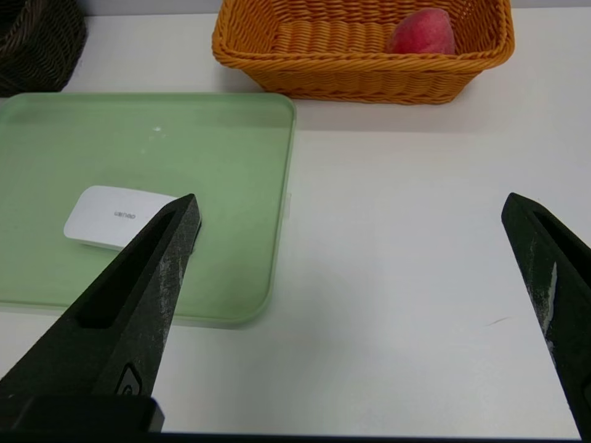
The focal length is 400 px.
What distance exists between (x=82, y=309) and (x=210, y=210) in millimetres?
342

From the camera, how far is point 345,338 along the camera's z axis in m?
0.341

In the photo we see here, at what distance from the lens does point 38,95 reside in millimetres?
515

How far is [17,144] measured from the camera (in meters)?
0.494

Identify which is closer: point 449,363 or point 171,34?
point 449,363

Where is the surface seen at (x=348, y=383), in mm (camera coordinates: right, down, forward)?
(44, 133, 324)

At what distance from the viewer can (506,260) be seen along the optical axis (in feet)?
1.160

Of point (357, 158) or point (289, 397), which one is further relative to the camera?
point (357, 158)

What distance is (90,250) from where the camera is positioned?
41.3cm

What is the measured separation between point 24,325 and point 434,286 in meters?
0.384

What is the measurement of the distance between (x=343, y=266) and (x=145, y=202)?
0.200 m

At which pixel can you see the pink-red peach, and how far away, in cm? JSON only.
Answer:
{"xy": [420, 32], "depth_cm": 38.8}

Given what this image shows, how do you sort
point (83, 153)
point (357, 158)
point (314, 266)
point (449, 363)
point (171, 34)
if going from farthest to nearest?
point (171, 34) → point (83, 153) → point (357, 158) → point (314, 266) → point (449, 363)

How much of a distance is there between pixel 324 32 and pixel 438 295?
1.186ft

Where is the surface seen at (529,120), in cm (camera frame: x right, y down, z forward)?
(25.5, -10.9, 42.0)

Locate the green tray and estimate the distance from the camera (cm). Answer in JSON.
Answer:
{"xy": [10, 154], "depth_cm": 48.8}

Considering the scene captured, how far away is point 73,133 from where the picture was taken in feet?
1.612

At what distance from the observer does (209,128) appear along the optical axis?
0.467 m

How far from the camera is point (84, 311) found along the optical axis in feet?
0.259
